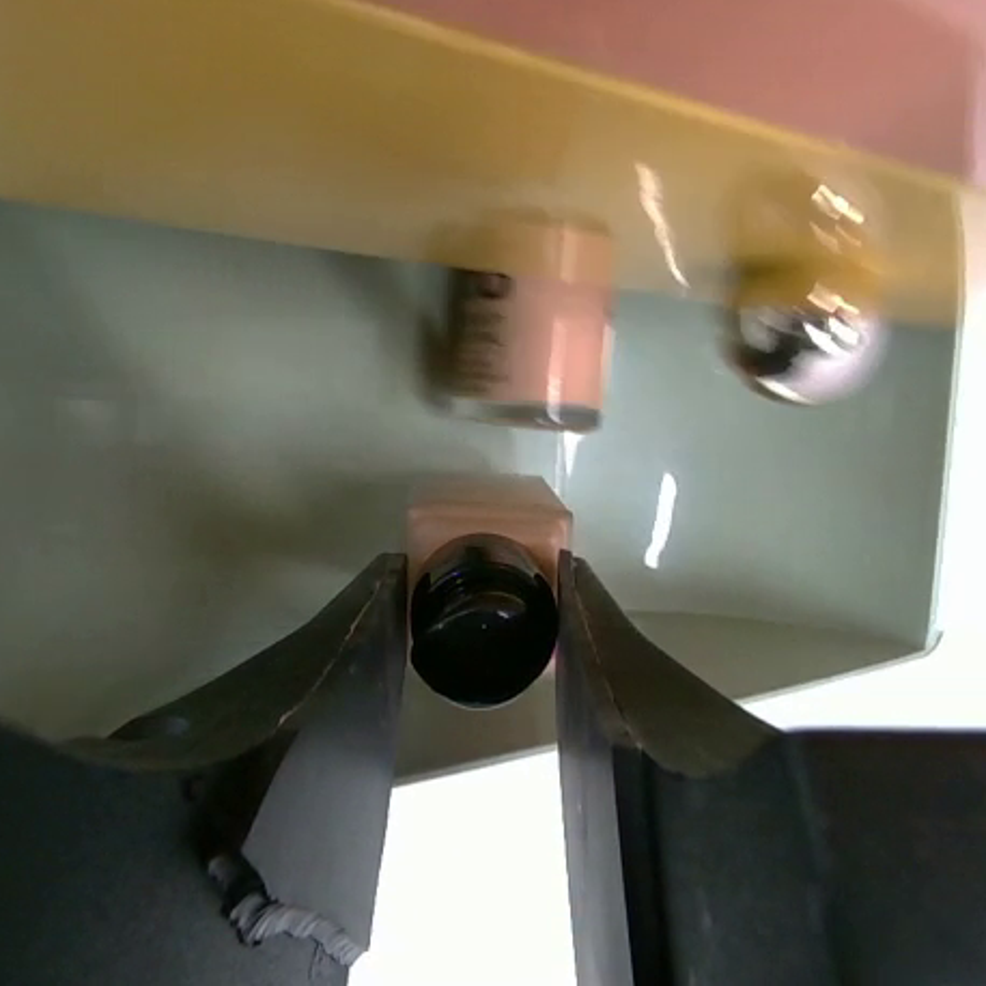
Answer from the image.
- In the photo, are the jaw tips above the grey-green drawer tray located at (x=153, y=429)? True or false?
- False.
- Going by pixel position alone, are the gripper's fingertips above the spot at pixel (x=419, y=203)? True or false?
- False.
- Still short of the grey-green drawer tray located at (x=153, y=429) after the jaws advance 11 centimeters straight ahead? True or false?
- False
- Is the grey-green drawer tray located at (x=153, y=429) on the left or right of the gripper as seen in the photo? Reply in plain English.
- Relative to the gripper, the grey-green drawer tray located at (x=153, y=429) is on the left.
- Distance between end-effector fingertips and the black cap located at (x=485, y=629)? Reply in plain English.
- The black cap located at (x=485, y=629) sits 2.2 centimeters from the gripper's fingertips.
